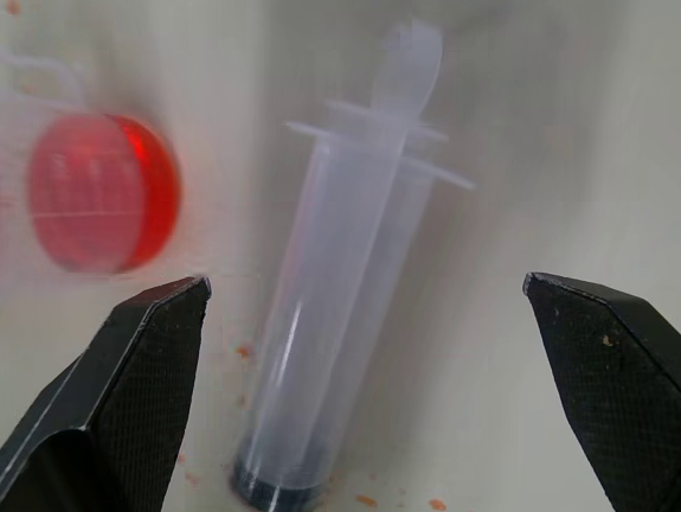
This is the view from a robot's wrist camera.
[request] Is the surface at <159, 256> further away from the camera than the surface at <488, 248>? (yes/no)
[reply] Yes
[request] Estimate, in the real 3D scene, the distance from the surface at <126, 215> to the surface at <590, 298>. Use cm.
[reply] Approximately 16.8 centimetres
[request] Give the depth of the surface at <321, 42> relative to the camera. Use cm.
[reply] Approximately 15.5 centimetres
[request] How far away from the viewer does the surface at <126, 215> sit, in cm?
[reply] Approximately 18.5 centimetres
